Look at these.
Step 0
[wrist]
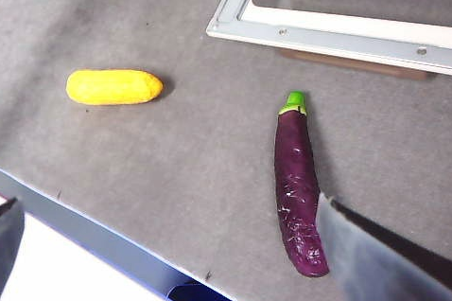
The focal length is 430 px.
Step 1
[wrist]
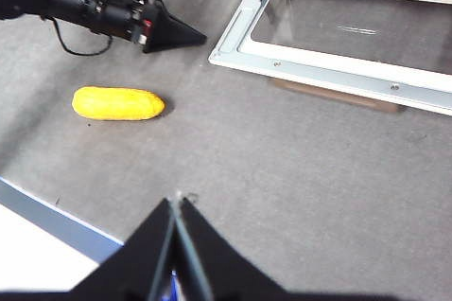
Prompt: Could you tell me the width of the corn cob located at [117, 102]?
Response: 43 millimetres

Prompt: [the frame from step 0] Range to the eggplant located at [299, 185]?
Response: 352 millimetres

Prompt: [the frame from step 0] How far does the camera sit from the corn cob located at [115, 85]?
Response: 490 millimetres

